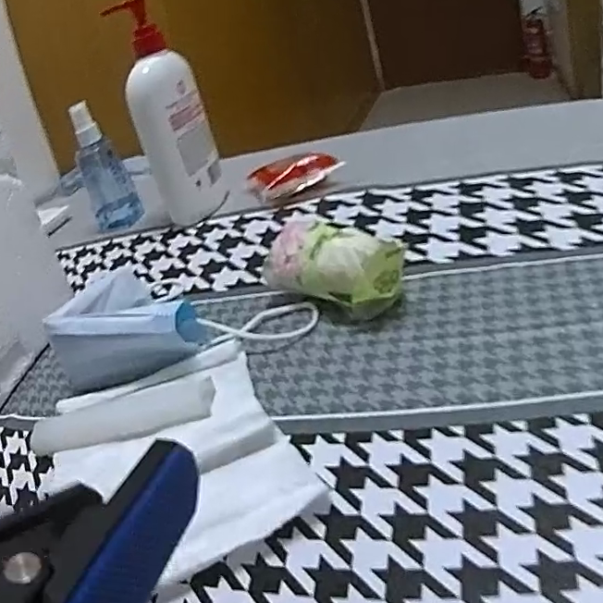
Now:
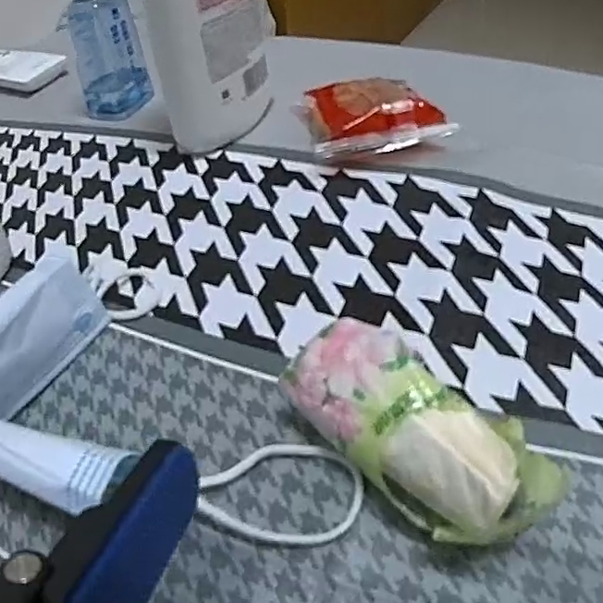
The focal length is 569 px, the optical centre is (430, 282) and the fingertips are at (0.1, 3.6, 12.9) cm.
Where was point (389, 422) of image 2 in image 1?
[316, 249]
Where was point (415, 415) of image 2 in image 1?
[328, 241]
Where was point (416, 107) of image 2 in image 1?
[318, 158]
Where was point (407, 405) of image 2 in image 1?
[324, 238]
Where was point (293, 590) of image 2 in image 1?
[286, 364]
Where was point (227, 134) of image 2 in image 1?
[205, 211]
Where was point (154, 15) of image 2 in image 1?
[147, 136]
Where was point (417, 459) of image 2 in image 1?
[333, 260]
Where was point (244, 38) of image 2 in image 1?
[202, 147]
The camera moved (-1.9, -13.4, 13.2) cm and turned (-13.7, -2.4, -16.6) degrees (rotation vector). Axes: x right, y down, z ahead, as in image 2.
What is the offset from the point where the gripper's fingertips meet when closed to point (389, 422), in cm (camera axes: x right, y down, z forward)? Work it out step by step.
Same point in image 1: (316, 249)
Lens distortion: small
With the camera's turn undone = (316, 249) rotated by (13.7, 2.4, 16.6) degrees = (370, 81)
Disparity in y = 81 − 422 = -341 px
Pixels from centre = 81 − 282 = -201 px
Depth = (focal length × move down − pixels from centre × move ahead) ÷ disparity = (569 × (-13.4) − (-201) × 13.2) ÷ (-341) = (-7624.6 − (-2653.2)) ÷ (-341) = -4971.4 ÷ (-341) = 14.6 cm
Right of the camera = (x − centre x) × depth ÷ focal length = (389 − 430) × 14.6 ÷ 569 = -1.1 cm
Down from the camera = (y − centre y) × depth ÷ focal length = (422 − 282) × 14.6 ÷ 569 = 3.6 cm
From the fingertips = (right, down, depth) − fingertips = (-1.1, 3.6, 14.6) − (0.1, 3.6, 12.9) = (-1.2, 0.0, 1.7) cm
Between the fingers? no
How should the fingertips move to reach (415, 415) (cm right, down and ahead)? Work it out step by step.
Same point in image 1: (328, 241)
Lens distortion: small
With the camera's turn undone = (328, 241) rotated by (13.7, 2.4, 16.6) degrees = (384, 76)
Disparity in y = 76 − 415 = -339 px
Pixels from centre = 76 − 282 = -206 px
Depth = (focal length × move down − pixels from centre × move ahead) ÷ disparity = (569 × (-13.4) − (-206) × 13.2) ÷ (-339) = (-7624.6 − (-2719.2)) ÷ (-339) = -4905.4 ÷ (-339) = 14.5 cm
Right of the camera = (x − centre x) × depth ÷ focal length = (415 − 430) × 14.5 ÷ 569 = -0.4 cm
Down from the camera = (y − centre y) × depth ÷ focal length = (415 − 282) × 14.5 ÷ 569 = 3.4 cm
From the fingertips = (right, down, depth) − fingertips = (-0.4, 3.4, 14.5) − (0.1, 3.6, 12.9) = (-0.5, -0.2, 1.6) cm
Between the fingers? no
